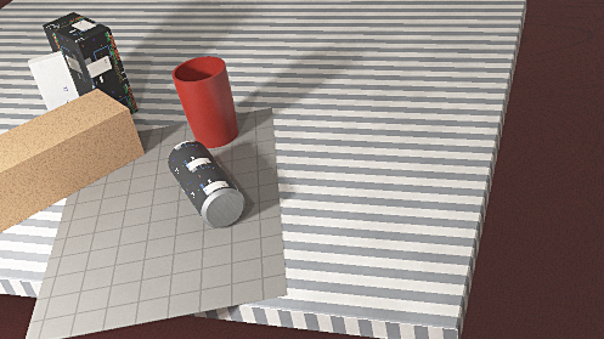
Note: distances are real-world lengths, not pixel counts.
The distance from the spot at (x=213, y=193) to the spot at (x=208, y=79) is 18.1cm.
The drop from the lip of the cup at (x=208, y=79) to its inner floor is 10.3cm.
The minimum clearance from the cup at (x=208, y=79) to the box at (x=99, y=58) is 12.8cm.
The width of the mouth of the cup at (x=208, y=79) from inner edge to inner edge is 6.4cm.
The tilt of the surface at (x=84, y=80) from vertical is 0 deg.
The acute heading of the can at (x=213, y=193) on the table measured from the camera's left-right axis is 64 deg.
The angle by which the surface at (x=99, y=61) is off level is 90 deg.
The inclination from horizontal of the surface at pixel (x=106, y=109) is 0 deg.
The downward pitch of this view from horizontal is 35 deg.
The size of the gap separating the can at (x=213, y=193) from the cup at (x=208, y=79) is 4.2cm.
